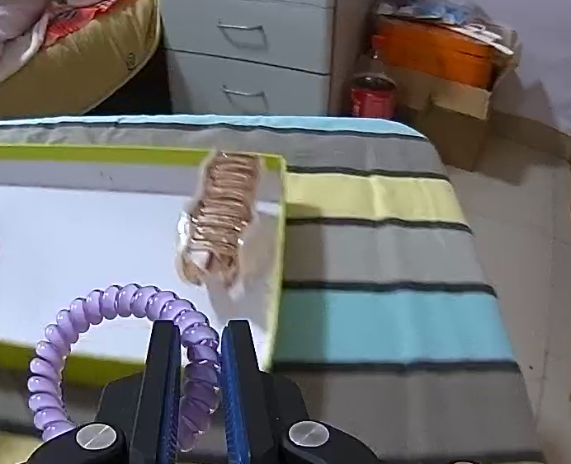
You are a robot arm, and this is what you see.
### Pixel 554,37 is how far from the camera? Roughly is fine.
Relative to the camera, pixel 554,37 sits at a depth of 1.14 m.

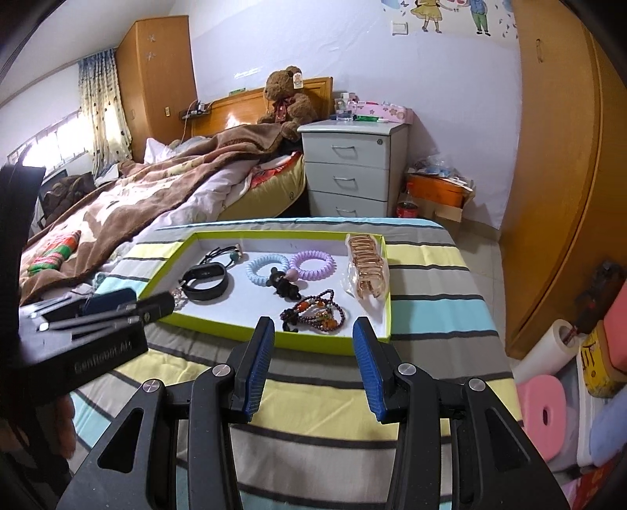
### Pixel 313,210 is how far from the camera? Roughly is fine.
Relative to the camera, pixel 313,210 sits at a depth of 1.16 m.

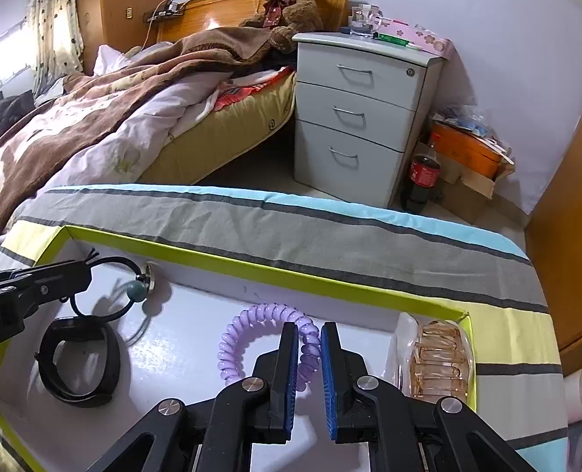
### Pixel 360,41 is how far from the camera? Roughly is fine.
Relative to the camera, pixel 360,41 sits at a depth of 0.60 m.

